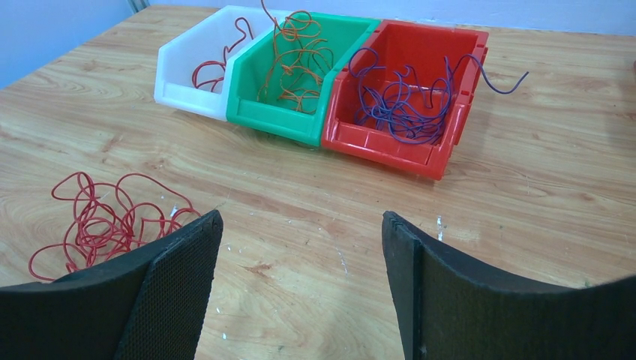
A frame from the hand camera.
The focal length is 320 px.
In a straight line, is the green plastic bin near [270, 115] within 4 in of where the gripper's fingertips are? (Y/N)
N
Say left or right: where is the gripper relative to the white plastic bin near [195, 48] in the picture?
right
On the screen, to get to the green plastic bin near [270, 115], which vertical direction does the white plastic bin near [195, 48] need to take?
down
